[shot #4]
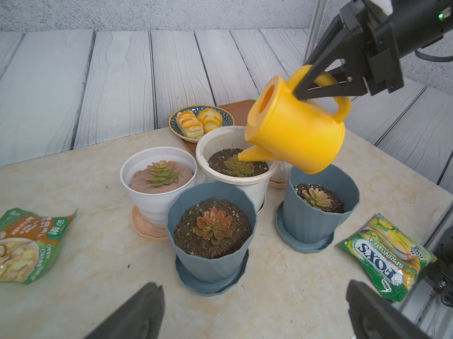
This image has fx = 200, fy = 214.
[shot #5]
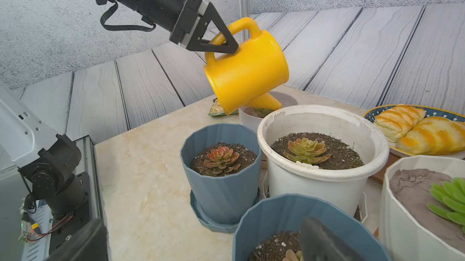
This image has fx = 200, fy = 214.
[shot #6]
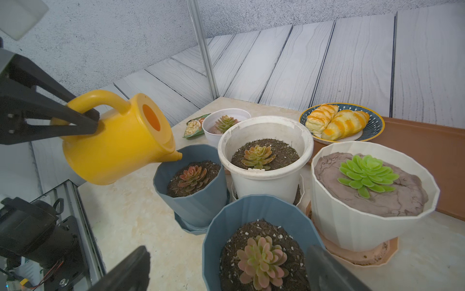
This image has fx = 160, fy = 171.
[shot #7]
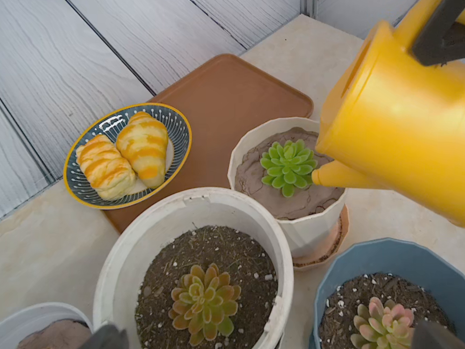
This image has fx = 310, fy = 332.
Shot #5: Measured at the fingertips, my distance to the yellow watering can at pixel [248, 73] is 25.0 centimetres.
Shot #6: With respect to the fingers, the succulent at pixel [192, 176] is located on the left.
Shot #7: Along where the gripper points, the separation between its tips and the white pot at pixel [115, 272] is 13.5 centimetres.
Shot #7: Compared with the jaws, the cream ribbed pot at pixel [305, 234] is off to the right.
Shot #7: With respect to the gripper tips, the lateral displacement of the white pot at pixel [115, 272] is 12.8 centimetres left.
